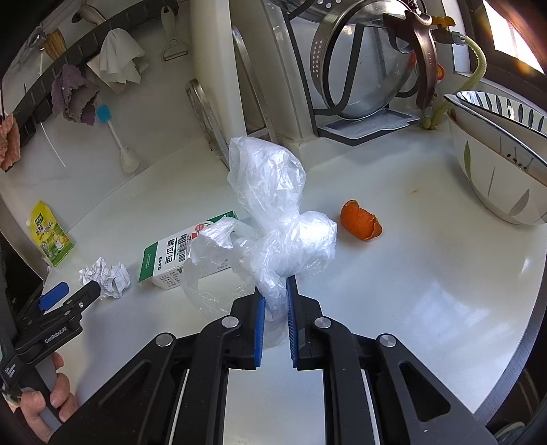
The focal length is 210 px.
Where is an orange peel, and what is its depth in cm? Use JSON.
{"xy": [361, 221], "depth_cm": 16.9}
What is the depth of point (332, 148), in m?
0.27
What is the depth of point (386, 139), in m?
0.30
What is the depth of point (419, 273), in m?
0.14
